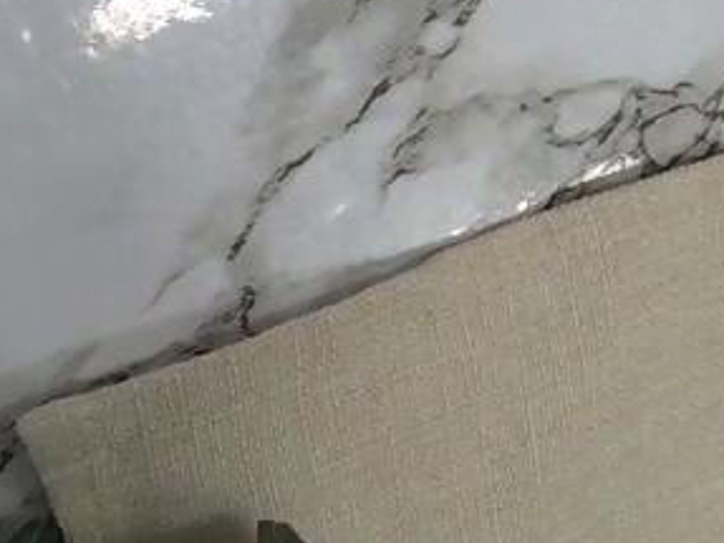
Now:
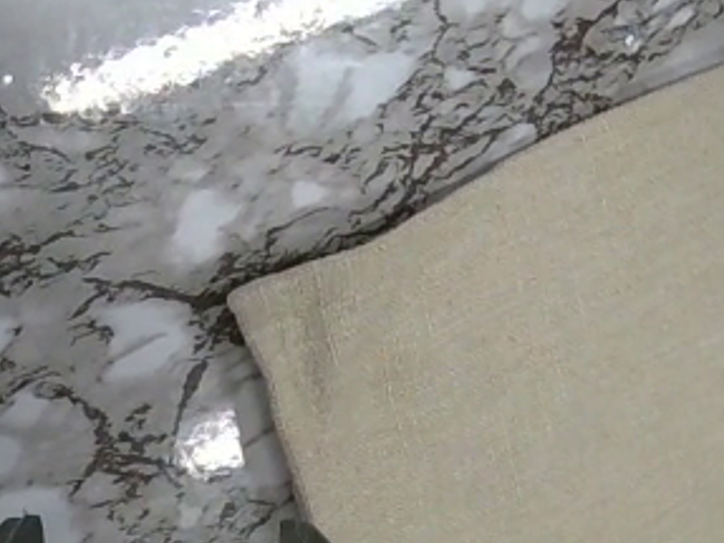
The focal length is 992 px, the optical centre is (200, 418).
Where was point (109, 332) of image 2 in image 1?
out of view
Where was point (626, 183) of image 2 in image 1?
[534, 468]
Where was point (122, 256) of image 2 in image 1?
out of view
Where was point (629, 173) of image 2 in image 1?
[537, 455]
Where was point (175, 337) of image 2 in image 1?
out of view
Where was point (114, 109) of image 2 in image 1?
out of view
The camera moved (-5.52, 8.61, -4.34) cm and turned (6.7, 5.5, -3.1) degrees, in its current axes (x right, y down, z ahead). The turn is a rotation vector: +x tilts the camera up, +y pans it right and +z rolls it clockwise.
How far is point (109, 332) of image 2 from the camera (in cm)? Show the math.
In image 1: out of view, so can't triangulate
Estimated depth ≈ 18.6 cm
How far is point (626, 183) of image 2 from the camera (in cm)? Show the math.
In image 1: (534, 468)
Lens distortion: small
With the camera's turn undone = (534, 468) rotated by (-6.7, -5.5, 3.1) degrees = (428, 598)
Disparity in y = 598 − 183 = 415 px
Pixels from centre = 598 − 418 = 180 px
Depth = (focal length × move down − pixels from centre × move ahead) / disparity = (992 × 8.61 − 180 × (-4.34)) / 415 = (8541.12 − (-781.2)) / 415 = 9322.32 / 415 = 22.5 cm
